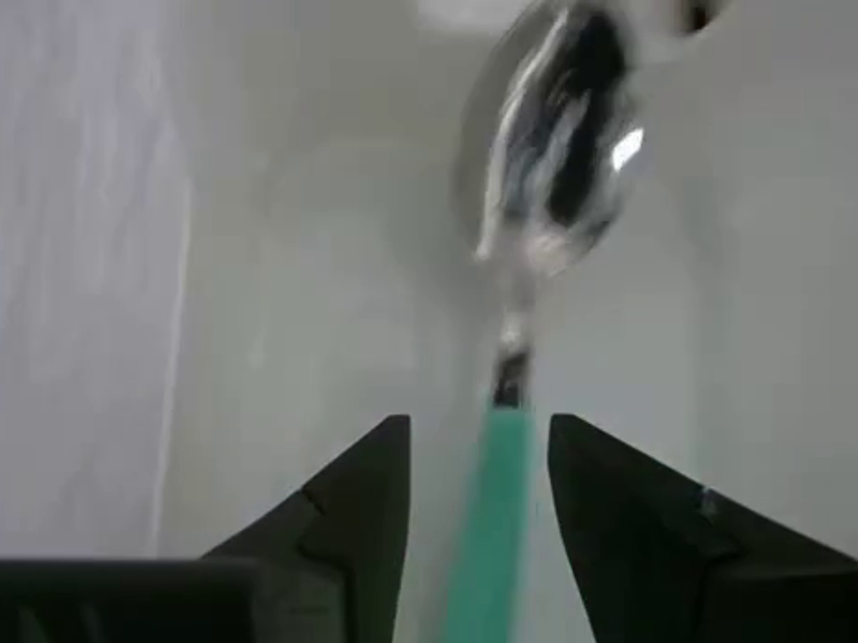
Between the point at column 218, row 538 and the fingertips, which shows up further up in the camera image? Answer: the fingertips
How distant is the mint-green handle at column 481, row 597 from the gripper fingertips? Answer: 7.2 cm
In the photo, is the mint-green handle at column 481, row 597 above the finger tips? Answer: no
